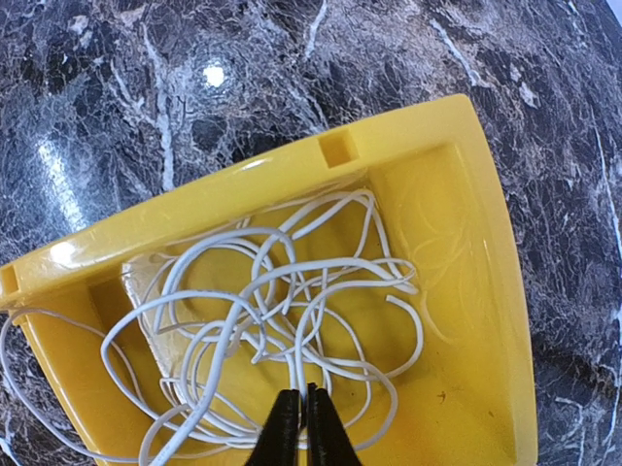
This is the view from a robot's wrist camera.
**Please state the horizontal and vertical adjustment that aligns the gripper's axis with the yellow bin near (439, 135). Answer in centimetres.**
3.0 centimetres right and 7.8 centimetres up

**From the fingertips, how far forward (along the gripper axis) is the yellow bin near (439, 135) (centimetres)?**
0.7 centimetres

